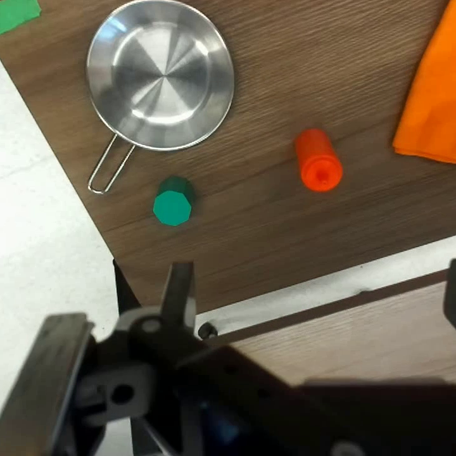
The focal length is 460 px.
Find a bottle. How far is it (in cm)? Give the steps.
Pixel: (318, 161)
Edge pixels: (298, 164), (337, 156)
Size in pixels = sqrt((337 - 298)^2 + (164 - 156)^2) = 40 px
Real size: about 3.5 cm
Depth = focal length * real size / size in pixels = 460 * 3.5 / 40 = 40.2 cm
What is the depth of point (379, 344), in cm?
49.0
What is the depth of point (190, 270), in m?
0.15
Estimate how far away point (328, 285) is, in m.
1.25
